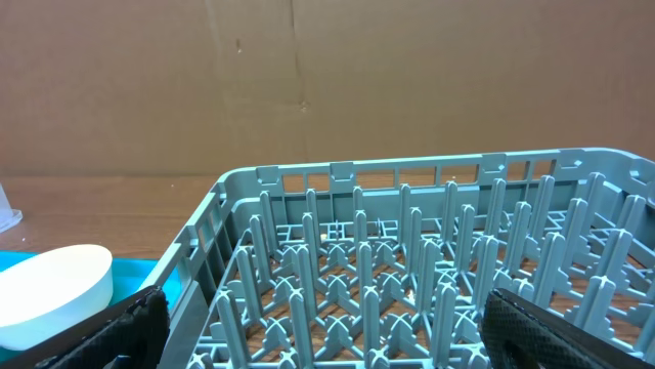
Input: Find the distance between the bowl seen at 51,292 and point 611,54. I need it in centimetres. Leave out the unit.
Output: 77.7
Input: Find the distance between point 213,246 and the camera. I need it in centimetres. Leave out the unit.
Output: 35.6
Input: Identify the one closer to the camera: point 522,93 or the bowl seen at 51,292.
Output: bowl seen at 51,292
